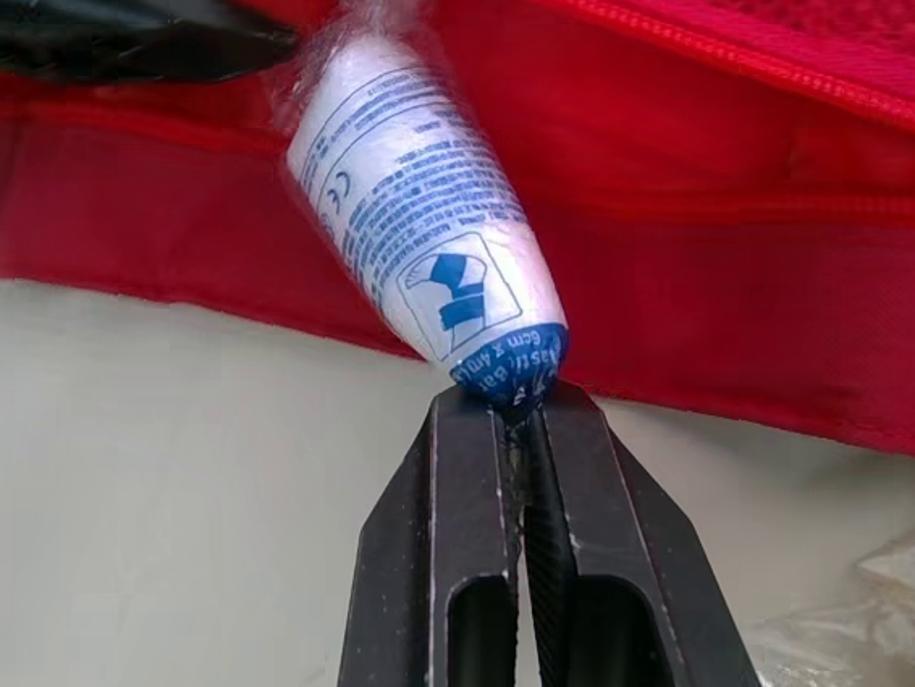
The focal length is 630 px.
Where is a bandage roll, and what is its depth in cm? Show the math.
Pixel: (419, 215)
Opposite edges: (351, 274), (504, 177)
Apparent size = sqrt((504 - 351)^2 + (274 - 177)^2) = 181 px
True size: about 2.8 cm
Depth = focal length * true size / apparent size = 630 * 2.8 / 181 = 9.7 cm
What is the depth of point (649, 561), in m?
0.061
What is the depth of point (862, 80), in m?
0.097
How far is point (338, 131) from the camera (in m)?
0.101
